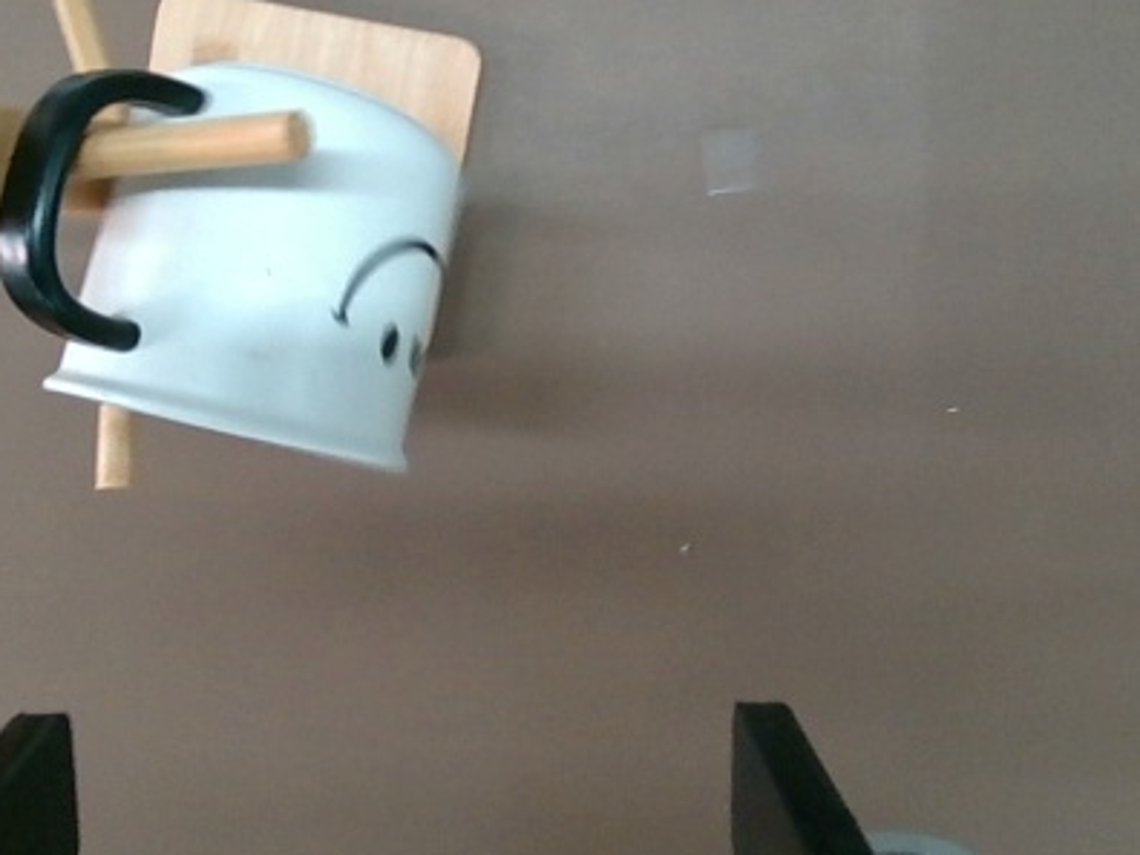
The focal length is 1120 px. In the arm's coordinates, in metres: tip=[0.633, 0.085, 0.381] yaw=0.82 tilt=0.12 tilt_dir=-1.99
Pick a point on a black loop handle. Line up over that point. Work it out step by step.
Black loop handle: at (53, 133)
Spot straight below the gripper: (548, 339)
Offset right in the image ≈ -0.082 m
Offset up in the image ≈ 0.091 m
Image right, in the arm's axes = (cos(yaw), sin(yaw)) = (cos(0.82), sin(0.82)) = (0.682, 0.731)
Image up, in the arm's axes = (-sin(yaw), cos(yaw)) = (-0.731, 0.682)
Move = offset right × image right + offset up × image up = -0.082 × (0.682, 0.731) + 0.091 × (-0.731, 0.682) = (-0.122, 0.002) m
Target = tip + move = (0.633, 0.085) + (-0.122, 0.002) = (0.511, 0.087) m
Length of the move = √((-0.122)² + 0.002²) = 0.122 m
Already lined up (within 0.02 m)? 0.122 ≥ 0.02, so no
